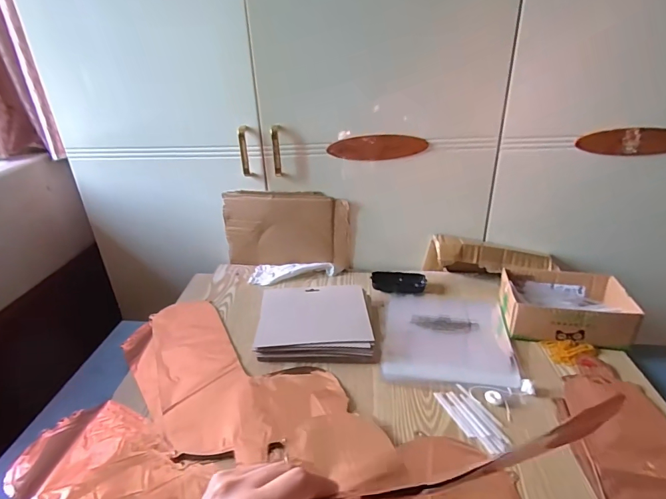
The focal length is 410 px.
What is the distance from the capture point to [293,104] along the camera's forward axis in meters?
0.795

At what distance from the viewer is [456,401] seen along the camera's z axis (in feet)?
1.948

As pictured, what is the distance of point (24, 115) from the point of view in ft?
3.513

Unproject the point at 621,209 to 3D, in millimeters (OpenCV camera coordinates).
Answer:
(628, -87, 930)

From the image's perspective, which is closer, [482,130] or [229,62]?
[482,130]

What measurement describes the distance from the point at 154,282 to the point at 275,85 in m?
0.642

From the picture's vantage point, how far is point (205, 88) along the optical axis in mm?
1103

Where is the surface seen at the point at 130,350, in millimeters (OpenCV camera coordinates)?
(-383, 191, 742)

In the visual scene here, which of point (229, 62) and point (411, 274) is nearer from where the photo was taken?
point (411, 274)

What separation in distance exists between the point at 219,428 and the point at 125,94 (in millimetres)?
880

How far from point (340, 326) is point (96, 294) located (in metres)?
0.886

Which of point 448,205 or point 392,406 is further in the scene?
point 448,205

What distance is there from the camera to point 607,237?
961 mm

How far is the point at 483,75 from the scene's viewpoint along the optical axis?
77.0 cm

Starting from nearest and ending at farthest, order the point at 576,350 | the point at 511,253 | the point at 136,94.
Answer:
1. the point at 576,350
2. the point at 511,253
3. the point at 136,94

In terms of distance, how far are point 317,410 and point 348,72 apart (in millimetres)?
606

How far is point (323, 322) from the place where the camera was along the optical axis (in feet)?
2.354

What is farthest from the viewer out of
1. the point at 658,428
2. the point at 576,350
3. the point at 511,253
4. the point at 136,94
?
the point at 136,94

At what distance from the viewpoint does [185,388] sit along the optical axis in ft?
2.039

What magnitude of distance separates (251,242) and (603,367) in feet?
2.281

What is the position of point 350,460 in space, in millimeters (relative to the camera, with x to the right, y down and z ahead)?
(21, 263, 504)

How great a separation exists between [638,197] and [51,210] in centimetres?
142.7

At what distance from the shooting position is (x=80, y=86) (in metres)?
0.946
